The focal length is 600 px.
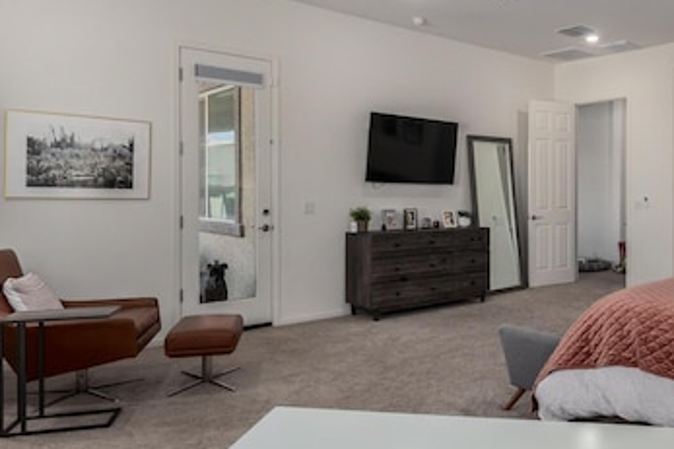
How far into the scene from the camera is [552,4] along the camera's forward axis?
16.6 ft

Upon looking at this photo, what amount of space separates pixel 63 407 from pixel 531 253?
5155 millimetres

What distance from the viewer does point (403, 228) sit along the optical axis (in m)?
6.21

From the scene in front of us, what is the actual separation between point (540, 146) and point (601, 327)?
16.1ft

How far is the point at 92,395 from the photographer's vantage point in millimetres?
3865

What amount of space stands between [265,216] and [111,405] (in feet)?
7.18

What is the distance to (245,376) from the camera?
4139 mm

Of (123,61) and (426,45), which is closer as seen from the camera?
(123,61)

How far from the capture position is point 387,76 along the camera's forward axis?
615 cm

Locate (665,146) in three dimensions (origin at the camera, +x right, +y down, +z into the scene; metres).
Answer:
(3.71, -0.87, 6.23)

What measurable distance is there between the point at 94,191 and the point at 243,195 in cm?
115

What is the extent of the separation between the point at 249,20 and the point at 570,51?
12.4ft

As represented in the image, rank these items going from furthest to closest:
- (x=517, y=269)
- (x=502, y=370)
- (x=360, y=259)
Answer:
(x=517, y=269), (x=360, y=259), (x=502, y=370)

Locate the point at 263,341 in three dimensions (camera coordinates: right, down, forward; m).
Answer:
(-0.55, 0.93, 5.06)

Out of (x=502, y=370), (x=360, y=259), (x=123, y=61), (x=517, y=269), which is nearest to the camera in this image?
(x=502, y=370)

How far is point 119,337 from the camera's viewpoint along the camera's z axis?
3488mm

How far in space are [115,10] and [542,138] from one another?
4.75m

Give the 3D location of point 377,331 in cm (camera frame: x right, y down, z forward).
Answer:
(38, 92, 527)

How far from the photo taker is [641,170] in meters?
6.50

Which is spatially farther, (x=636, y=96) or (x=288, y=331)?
(x=636, y=96)

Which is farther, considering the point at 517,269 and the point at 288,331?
the point at 517,269

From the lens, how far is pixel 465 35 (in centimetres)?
637

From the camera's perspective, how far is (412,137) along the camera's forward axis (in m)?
6.17
